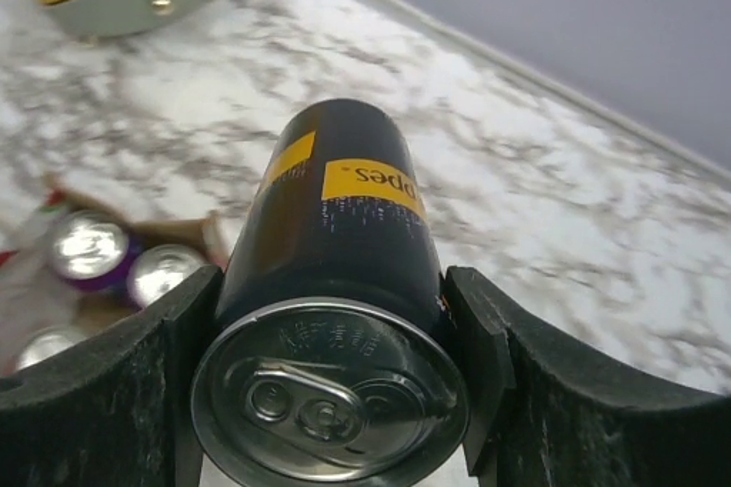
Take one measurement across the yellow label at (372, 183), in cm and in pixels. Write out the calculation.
Real size ≈ 2.7 cm
Edges: (324, 175), (417, 192)
Size in the image = sqrt((417 - 324)^2 + (192 - 175)^2) = 95 px
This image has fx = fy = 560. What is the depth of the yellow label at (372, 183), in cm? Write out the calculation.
Distance from the camera = focal length * real size / size in the image = 560 * 2.7 / 95 = 15.9 cm
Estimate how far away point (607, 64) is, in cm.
69.6
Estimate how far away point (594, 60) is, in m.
0.70
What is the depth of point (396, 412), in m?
0.11
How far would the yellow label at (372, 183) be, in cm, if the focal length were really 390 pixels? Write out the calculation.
Distance from the camera = focal length * real size / size in the image = 390 * 2.7 / 95 = 11.1 cm
